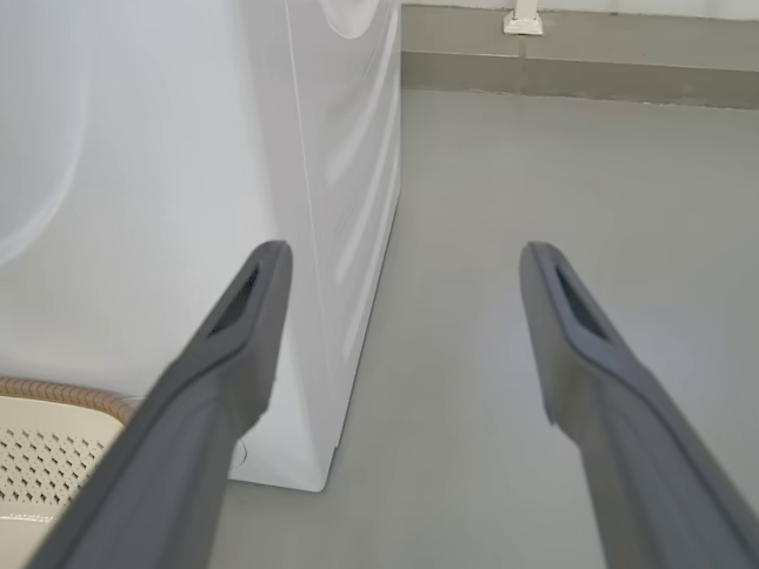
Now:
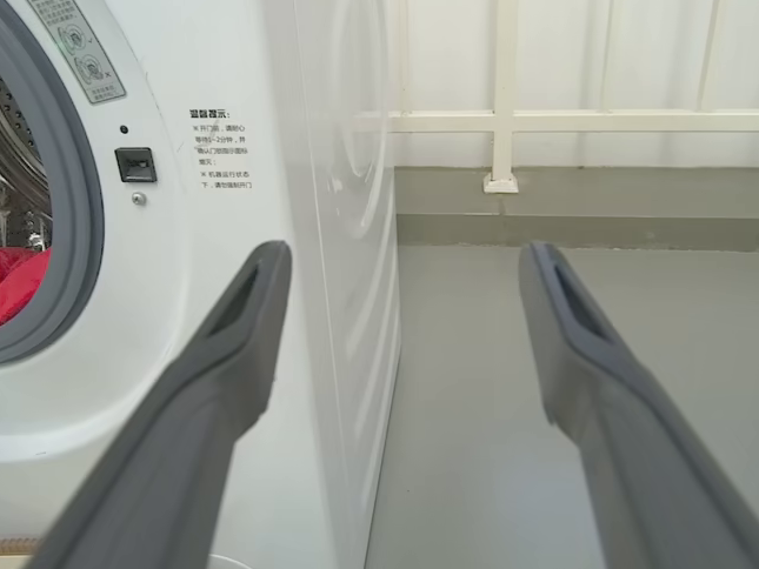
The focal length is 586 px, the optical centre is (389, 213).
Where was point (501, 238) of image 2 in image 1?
[519, 84]
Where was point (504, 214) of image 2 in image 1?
[524, 57]
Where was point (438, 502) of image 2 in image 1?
[429, 356]
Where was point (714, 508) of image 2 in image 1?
on the gripper
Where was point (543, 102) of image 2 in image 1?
out of view
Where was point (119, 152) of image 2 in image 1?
out of view
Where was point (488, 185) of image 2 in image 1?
[509, 24]
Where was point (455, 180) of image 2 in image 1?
[472, 19]
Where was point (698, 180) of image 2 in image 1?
[747, 32]
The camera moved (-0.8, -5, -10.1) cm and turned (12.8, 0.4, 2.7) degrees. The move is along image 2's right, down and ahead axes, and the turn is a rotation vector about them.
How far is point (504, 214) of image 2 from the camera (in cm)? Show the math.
Match in image 1: (524, 57)
Lens distortion: small
With the camera's turn undone = (524, 57) rotated by (-12.8, -0.4, -2.7) degrees = (511, 186)
Shift in y = 186 − 214 = -28 px
Pixels from centre = 186 − 213 = -27 px
Depth = (focal length × move down − pixels from centre × move ahead) / shift = (586 × (-5) − (-27) × (-10.1)) / (-28) = (-2930 − 272.7) / (-28) = -3202.7 / (-28) = 114.4 cm
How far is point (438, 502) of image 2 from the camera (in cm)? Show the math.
Match in image 1: (429, 356)
Lens distortion: small
With the camera's turn undone = (429, 356) rotated by (-12.8, -0.4, -2.7) degrees = (439, 503)
Shift in x = 439 − 438 = 1 px, too small to triangulate
Depth ≈ 65.8 cm
